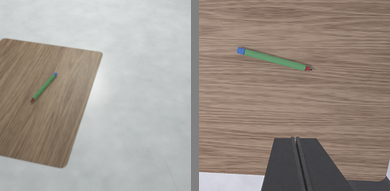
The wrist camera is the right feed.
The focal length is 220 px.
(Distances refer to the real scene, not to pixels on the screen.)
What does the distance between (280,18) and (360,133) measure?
22.9 centimetres

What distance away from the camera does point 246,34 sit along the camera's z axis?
0.327m

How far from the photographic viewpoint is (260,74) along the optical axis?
1.134 feet

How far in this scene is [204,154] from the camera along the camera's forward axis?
0.379 meters

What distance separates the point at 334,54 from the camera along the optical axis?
0.345 metres

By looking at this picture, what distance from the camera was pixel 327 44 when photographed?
0.340m

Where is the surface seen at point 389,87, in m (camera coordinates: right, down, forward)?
(0.149, -0.012, 0.366)

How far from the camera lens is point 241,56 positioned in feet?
1.101

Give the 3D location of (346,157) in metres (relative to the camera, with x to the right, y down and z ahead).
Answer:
(0.091, 0.108, 0.397)

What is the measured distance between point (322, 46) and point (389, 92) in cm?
13.2

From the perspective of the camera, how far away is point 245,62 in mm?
339

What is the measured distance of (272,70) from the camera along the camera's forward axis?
34.5cm

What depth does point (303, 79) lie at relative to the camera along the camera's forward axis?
0.352 meters

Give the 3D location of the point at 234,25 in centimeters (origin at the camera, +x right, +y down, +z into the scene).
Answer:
(-9.0, -10.5, 32.2)

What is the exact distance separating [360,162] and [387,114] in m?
0.097
